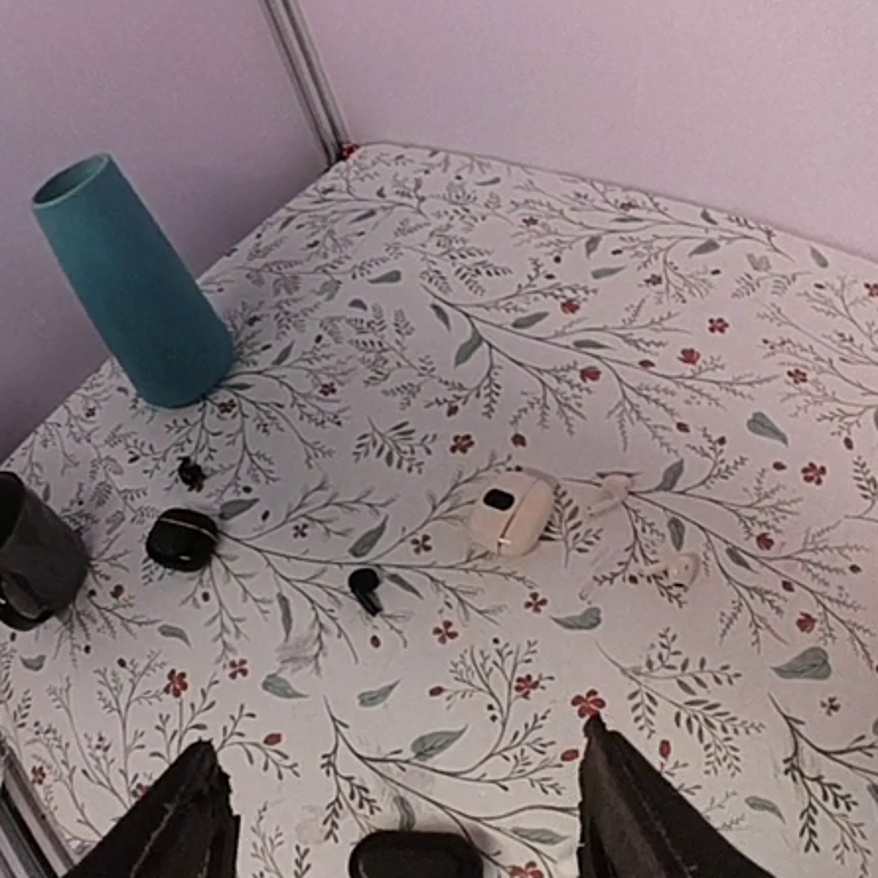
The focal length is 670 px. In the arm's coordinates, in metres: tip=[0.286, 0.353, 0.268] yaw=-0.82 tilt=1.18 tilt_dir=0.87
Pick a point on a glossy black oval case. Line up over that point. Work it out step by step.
Glossy black oval case: at (395, 865)
Going straight down, the gripper lands at: (547, 864)
Gap right in the image ~ -0.070 m
Gap up in the image ~ 0.004 m
Image right, in the arm's axes = (cos(yaw), sin(yaw)) = (cos(-0.82), sin(-0.82)) = (0.682, -0.731)
Image up, in the arm's axes = (-sin(yaw), cos(yaw)) = (0.731, 0.682)
Move = gap right * image right + gap up * image up = -0.070 * (0.682, -0.731) + 0.004 * (0.731, 0.682) = (-0.045, 0.054) m
New position = tip + move = (0.286, 0.353) + (-0.045, 0.054) = (0.241, 0.407) m
Distance to move = sqrt((-0.045)**2 + 0.054**2) = 0.070 m
Lined up to begin with (within 0.02 m)? 0.070 >= 0.02, so no
